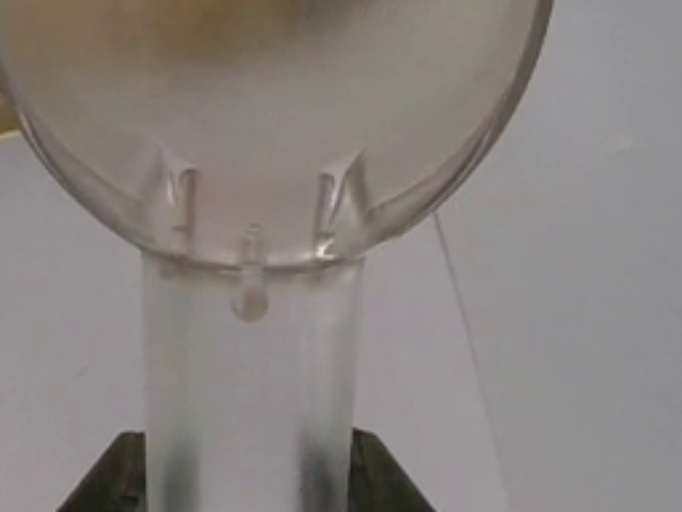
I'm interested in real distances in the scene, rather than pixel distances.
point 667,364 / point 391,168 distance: 59.7 cm
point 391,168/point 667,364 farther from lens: point 667,364
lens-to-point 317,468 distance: 11.8 cm
